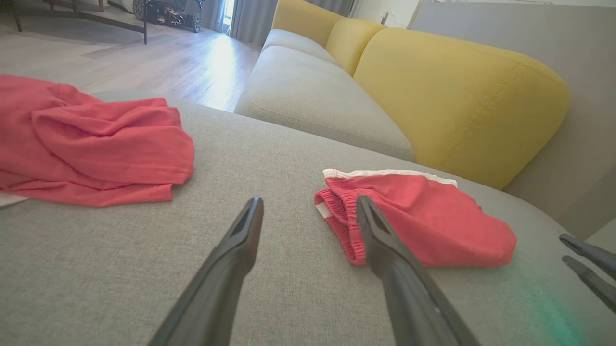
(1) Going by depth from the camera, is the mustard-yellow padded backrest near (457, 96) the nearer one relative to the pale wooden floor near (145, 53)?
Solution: yes
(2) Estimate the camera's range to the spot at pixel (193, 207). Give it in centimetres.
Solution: The camera is 22.5 cm from the spot at pixel (193, 207).
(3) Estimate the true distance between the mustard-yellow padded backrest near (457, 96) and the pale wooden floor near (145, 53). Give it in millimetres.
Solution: Estimated: 1945 mm.
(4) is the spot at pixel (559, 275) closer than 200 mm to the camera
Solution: no
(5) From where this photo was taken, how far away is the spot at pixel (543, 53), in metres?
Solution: Looks like 0.757 m.
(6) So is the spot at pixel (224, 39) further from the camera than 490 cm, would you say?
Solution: no
